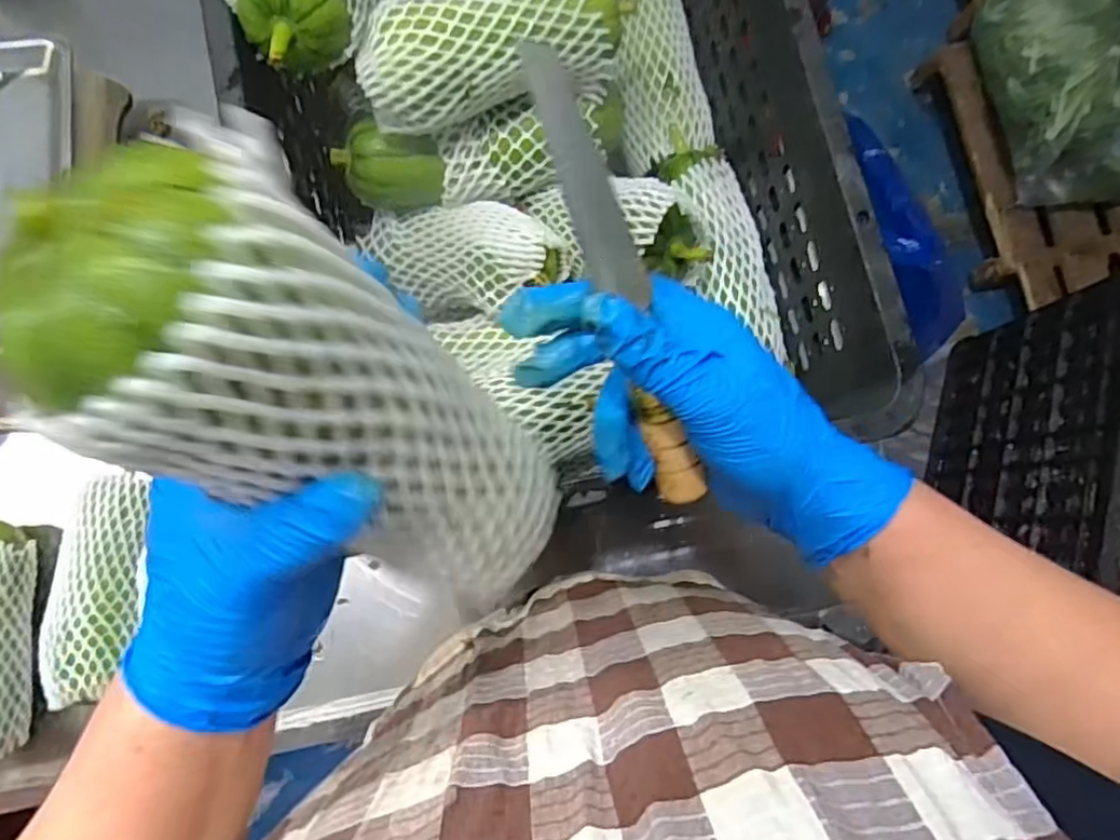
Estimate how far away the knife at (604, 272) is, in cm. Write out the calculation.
Edges: (537, 43), (692, 504)
Actual size across the line of sight ≈ 20.4 cm
Size in the image = sqrt((692 - 537)^2 + (504 - 43)^2) = 486 px
Focal length ≈ 690 px
Distance = focal length * actual size / size in the image = 690 * 20.4 / 486 = 29.0 cm
